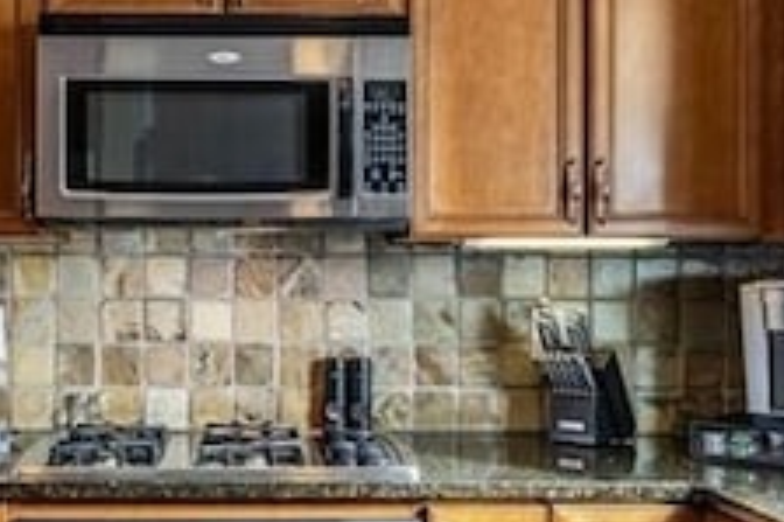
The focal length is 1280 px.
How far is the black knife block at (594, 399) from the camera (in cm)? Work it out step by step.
Opposite edges: (589, 351), (589, 447)
Physical span ≈ 20.9 cm
Span in the image = 447 - 351 = 96 px
Distance from the camera = focal length * physical span / span in the image = 1280 * 20.9 / 96 = 278.7 cm
